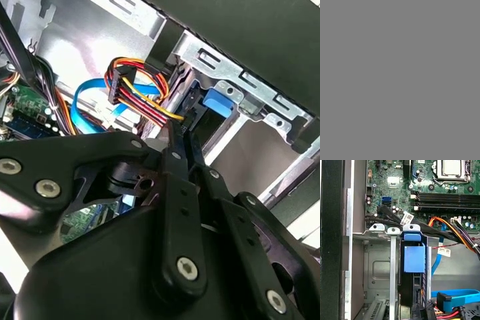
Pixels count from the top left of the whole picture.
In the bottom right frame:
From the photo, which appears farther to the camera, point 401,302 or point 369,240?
point 369,240

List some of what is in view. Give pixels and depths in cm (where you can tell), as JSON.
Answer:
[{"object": "motherboard", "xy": [446, 188], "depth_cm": 31.0}, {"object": "disk", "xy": [412, 285], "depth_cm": 16.9}, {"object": "metal drive cage", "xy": [377, 269], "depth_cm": 31.8}, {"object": "blue cable", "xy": [456, 296]}]

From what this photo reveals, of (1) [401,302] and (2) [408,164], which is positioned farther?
(2) [408,164]

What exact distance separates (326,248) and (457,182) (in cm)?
26.1

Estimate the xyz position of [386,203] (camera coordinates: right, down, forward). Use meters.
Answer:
(-0.023, -0.065, 0.302)

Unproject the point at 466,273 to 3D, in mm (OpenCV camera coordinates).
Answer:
(132, 66, 319)

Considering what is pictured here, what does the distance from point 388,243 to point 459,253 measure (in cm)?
14.0

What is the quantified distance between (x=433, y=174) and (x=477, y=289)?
239 mm

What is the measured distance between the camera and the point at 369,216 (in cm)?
27.9

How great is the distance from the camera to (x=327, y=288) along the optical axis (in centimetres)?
14.8

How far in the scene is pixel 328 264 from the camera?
0.490 feet

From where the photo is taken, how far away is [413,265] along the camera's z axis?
0.541 feet

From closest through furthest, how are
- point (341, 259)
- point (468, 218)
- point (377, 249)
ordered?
point (341, 259) < point (468, 218) < point (377, 249)

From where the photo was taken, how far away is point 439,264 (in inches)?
12.61

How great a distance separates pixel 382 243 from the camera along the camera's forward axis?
1.050 feet

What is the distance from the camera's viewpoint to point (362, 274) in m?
0.310

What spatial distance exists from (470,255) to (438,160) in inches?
7.53

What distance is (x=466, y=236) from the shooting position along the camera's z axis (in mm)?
254
